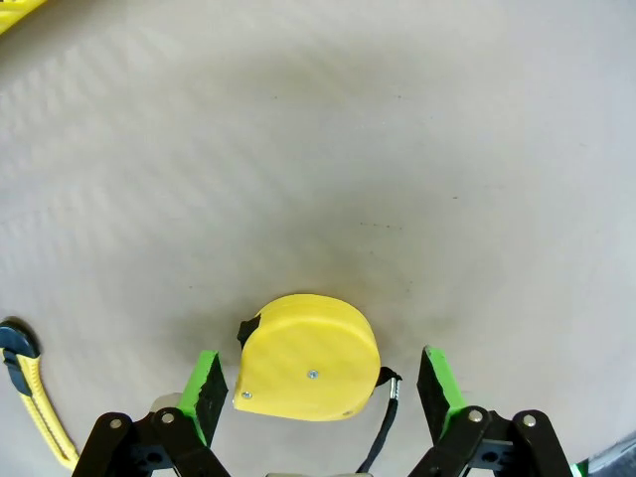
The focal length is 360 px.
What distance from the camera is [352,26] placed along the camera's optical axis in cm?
11.2

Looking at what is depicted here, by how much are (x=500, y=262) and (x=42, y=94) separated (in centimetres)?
21.8

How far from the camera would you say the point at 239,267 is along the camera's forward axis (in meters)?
0.14

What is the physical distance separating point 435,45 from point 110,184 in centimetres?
13.9

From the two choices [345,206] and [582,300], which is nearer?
[345,206]

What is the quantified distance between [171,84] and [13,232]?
0.373 ft

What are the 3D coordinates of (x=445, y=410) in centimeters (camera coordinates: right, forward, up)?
(3.9, 9.7, -5.0)

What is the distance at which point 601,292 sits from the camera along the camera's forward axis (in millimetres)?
158

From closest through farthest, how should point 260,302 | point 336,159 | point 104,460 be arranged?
1. point 104,460
2. point 336,159
3. point 260,302

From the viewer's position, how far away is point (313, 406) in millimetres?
147

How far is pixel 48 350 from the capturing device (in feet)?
0.53

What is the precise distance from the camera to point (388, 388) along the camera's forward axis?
0.566 ft

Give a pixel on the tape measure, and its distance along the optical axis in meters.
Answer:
(306, 359), 0.137 meters

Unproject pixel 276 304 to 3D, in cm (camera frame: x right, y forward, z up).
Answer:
(-1.7, 14.5, -2.3)

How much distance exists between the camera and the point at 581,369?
179mm

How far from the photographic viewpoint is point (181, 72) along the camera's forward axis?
0.379 feet

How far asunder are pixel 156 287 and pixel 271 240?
0.187 ft

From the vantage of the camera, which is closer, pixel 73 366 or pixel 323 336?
pixel 323 336
